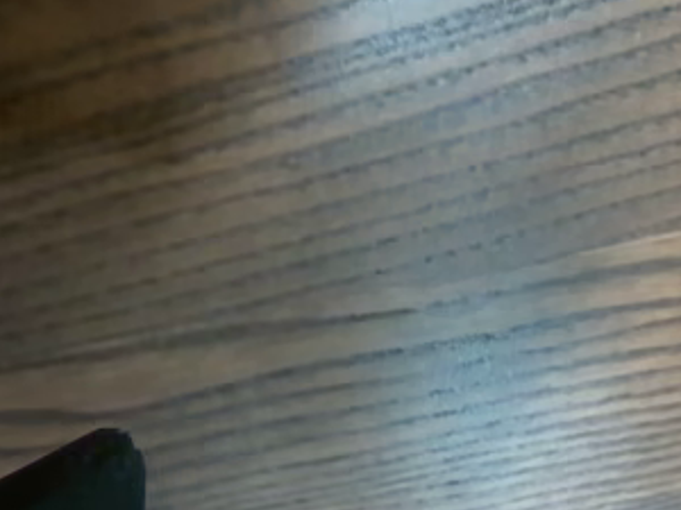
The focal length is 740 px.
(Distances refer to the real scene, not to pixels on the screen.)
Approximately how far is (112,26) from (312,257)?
5.2 centimetres

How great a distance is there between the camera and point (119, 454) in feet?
0.328

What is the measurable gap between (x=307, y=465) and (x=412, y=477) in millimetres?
23

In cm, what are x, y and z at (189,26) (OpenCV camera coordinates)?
(-2.4, -3.8, 12.8)

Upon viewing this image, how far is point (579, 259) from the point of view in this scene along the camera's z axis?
0.149 m

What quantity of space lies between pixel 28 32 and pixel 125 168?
0.026 metres

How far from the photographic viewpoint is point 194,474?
0.163 meters

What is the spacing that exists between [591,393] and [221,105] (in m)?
0.101

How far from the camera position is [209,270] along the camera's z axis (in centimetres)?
14.5

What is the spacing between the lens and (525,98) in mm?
135

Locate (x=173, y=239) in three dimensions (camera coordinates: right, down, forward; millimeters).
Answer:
(-29, -3, 142)

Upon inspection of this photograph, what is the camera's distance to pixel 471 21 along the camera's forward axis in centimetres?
12.9

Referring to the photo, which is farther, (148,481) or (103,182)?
(148,481)

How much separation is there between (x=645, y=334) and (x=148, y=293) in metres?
0.104

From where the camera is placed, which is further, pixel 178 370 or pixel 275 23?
pixel 178 370

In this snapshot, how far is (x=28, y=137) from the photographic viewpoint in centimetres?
13.4

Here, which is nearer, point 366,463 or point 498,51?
point 498,51

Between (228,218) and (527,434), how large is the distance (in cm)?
8.3

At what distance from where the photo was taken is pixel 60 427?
156 mm

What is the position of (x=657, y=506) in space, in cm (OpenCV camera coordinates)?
(8.0, 6.5, 17.9)

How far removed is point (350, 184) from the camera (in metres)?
0.140
